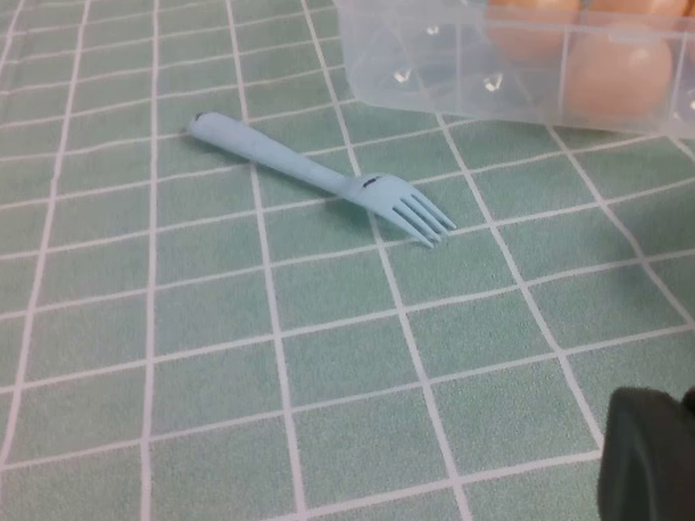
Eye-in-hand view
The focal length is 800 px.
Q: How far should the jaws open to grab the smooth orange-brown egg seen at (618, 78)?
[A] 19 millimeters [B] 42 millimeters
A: B
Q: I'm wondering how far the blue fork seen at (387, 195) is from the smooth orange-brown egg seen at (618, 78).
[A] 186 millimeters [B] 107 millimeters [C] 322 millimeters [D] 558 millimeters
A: B
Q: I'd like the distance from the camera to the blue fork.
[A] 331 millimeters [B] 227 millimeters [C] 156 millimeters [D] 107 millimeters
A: A
